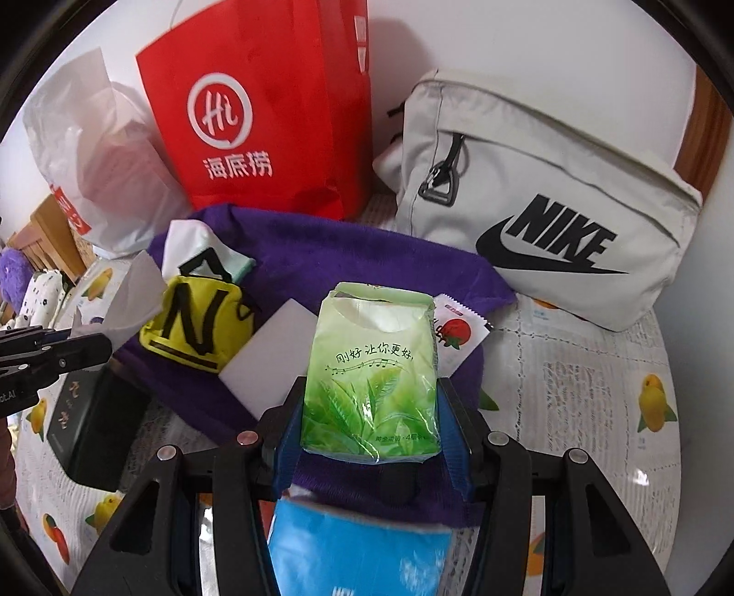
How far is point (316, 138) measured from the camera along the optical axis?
0.204 m

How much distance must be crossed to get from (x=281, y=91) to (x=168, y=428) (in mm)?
295

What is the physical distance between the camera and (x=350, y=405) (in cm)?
10.6

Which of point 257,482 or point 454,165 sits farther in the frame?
point 454,165

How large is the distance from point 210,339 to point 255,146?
179 millimetres

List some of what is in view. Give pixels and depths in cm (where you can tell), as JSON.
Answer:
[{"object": "white wall", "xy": [527, 41]}, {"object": "green pack", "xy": [371, 372], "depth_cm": 11.1}]

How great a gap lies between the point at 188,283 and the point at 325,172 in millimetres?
157

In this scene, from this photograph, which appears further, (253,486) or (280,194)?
(280,194)

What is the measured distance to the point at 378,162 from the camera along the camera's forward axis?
0.257 meters

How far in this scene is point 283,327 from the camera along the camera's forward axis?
0.190 metres

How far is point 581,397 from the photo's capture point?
182 mm

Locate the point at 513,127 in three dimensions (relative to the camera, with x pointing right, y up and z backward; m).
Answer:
(0.110, 0.144, -0.166)

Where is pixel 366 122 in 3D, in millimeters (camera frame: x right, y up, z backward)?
(-7, 206, -258)

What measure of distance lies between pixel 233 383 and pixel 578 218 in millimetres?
283

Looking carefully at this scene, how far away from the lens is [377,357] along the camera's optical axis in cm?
11.3

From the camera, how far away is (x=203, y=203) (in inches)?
11.73

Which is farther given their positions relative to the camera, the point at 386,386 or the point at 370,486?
the point at 370,486

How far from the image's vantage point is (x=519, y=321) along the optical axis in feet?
0.750
